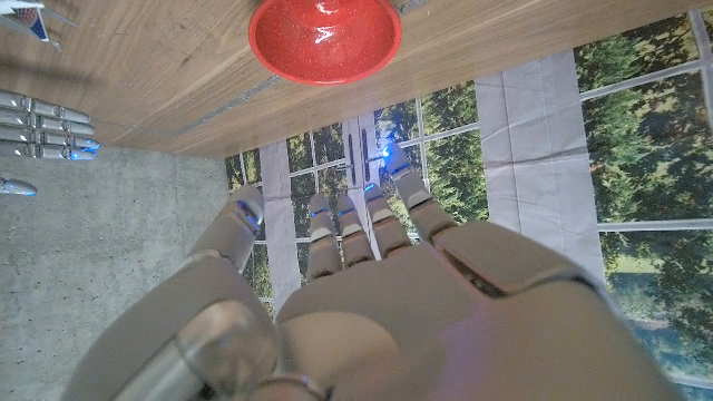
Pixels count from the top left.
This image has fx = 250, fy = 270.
**Question:** Estimate depth: the surface at [143, 42]. I need it in mm. A rough figure will do. Answer in a sentence.
**Answer:** The surface at [143, 42] is at a depth of 327 millimeters.

**Question:** So how much further back is the surface at [489, 72] than the surface at [645, 130], then? I need it in mm. A rough figure will do. Answer in a sentence.
**Answer:** Seen from the camera, the surface at [489, 72] lies further off than the surface at [645, 130] by about 107 millimeters.

**Question:** How far is the surface at [143, 42] to the surface at [645, 130]? I need it in mm. A rough figure will do. Answer in a sentence.
**Answer:** The surface at [645, 130] lies at a distance from the surface at [143, 42] of about 708 millimeters.

**Question:** How far away does the surface at [641, 42] sit from the point where this was shot? I need it in mm. A rough figure will do. Answer in a sentence.
**Answer:** The depth of the surface at [641, 42] is 368 millimeters.

**Question:** Find the depth of the surface at [133, 165]. I need it in mm. A rough figure will do. Answer in a sentence.
**Answer:** The camera sees the surface at [133, 165] at a depth of 790 millimeters.

